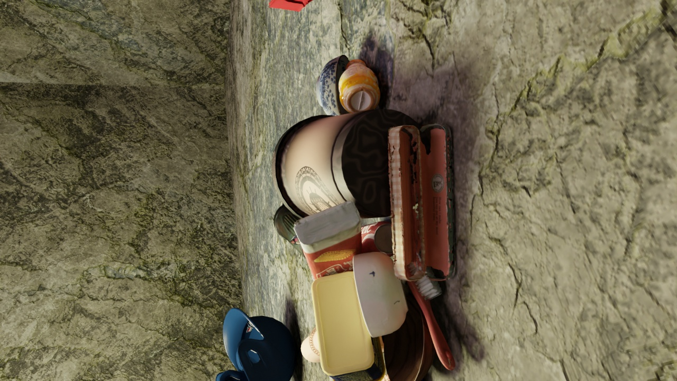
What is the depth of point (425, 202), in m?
0.541
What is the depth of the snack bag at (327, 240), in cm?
64.9
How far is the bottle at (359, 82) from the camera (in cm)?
76.7
